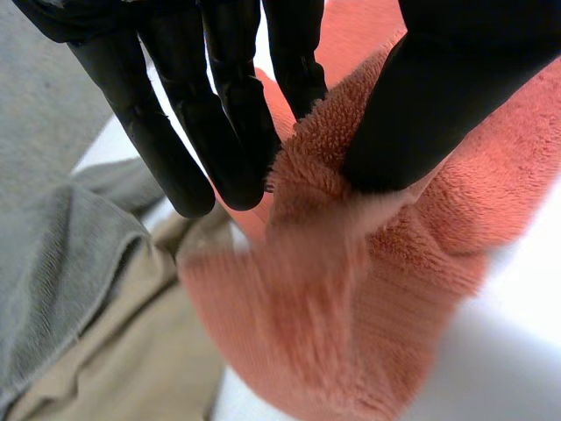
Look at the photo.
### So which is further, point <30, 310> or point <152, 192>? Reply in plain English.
That would be point <152, 192>.

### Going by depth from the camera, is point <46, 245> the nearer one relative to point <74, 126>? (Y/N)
Y.

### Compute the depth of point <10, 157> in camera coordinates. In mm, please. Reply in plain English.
It's 508 millimeters away.

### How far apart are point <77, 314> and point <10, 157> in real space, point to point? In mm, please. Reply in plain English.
371 millimeters

